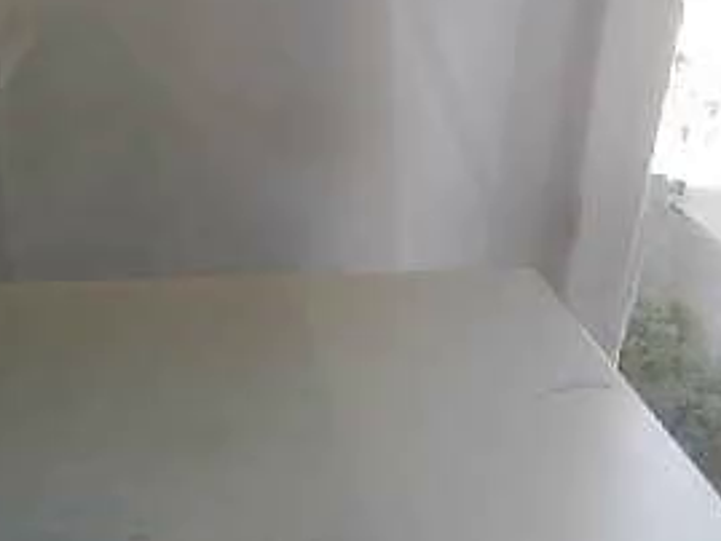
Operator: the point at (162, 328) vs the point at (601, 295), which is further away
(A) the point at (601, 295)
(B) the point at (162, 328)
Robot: (A)
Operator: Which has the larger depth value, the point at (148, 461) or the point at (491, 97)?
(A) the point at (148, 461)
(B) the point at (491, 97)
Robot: (B)
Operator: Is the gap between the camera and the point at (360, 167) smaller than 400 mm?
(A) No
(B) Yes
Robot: (A)
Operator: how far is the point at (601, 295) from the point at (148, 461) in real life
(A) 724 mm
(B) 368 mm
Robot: (B)
